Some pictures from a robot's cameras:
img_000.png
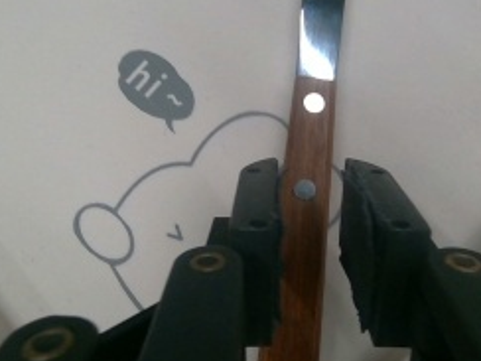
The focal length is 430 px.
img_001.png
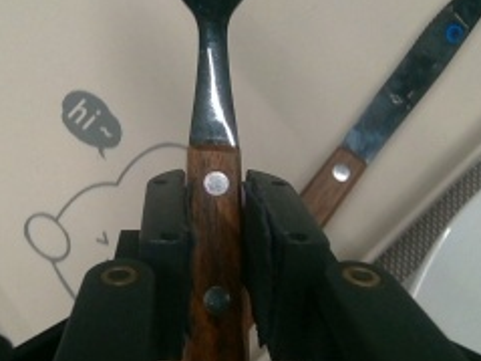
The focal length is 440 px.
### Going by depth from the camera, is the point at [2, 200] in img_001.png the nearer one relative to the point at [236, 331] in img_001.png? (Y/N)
N

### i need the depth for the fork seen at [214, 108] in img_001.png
Looks like 3.9 inches.

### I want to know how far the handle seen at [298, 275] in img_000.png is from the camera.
Estimated at 3.9 inches.

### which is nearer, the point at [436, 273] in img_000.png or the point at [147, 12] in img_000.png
Should be the point at [436, 273] in img_000.png.

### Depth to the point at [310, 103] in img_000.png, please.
Looks like 5.3 inches.

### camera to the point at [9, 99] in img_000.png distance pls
Roughly 6.0 inches.

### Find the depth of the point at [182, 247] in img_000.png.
About 5.1 inches from the camera.

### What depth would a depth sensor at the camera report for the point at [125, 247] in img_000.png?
5.2 inches, roughly.

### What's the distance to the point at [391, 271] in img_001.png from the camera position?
Roughly 6.1 inches.

